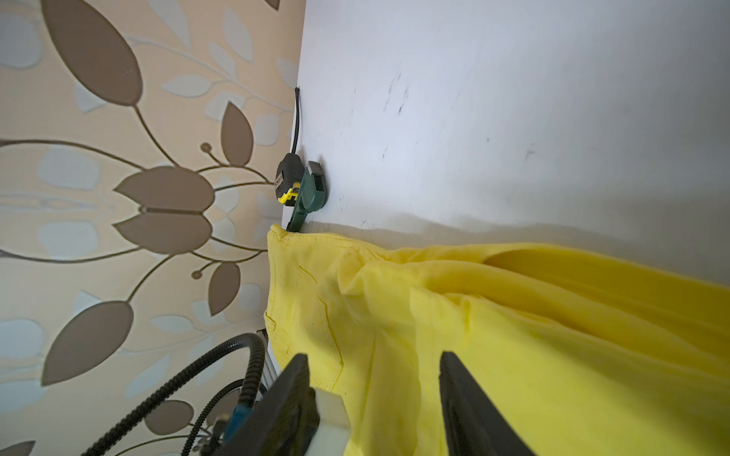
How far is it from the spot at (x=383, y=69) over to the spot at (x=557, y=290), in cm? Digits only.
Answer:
22.4
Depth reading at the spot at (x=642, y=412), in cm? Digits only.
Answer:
8.3
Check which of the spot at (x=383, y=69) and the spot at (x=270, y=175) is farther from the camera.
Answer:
spot at (x=270, y=175)
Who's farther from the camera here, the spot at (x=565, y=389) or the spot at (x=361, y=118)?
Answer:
spot at (x=361, y=118)
